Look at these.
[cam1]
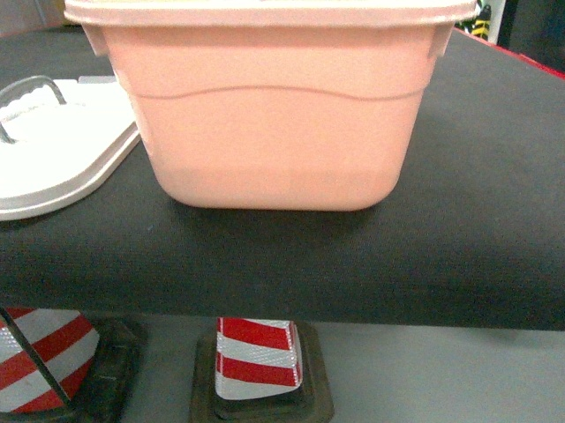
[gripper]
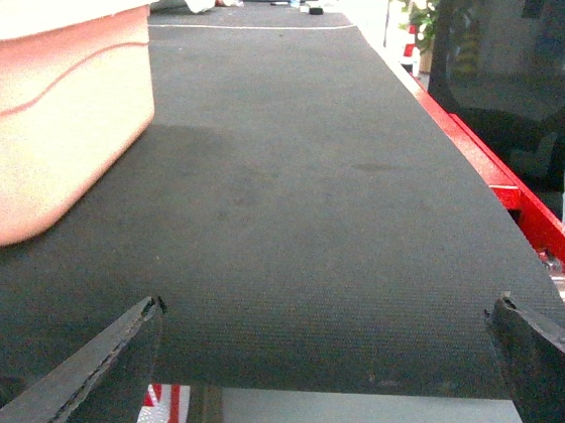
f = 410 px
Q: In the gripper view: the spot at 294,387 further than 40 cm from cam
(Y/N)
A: N.
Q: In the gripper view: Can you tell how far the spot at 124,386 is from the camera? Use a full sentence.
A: The range from the camera to the spot at 124,386 is 8.5 cm.
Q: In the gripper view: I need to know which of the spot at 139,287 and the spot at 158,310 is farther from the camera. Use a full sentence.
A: Of the pair the spot at 139,287 and the spot at 158,310, the one farther out is the spot at 139,287.
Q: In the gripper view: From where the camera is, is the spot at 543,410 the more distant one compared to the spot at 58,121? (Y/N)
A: N.
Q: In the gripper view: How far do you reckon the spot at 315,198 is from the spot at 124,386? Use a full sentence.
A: As the crow flies, the spot at 315,198 to the spot at 124,386 is 28.0 cm.
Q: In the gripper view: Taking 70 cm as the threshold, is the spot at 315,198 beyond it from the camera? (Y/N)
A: N.
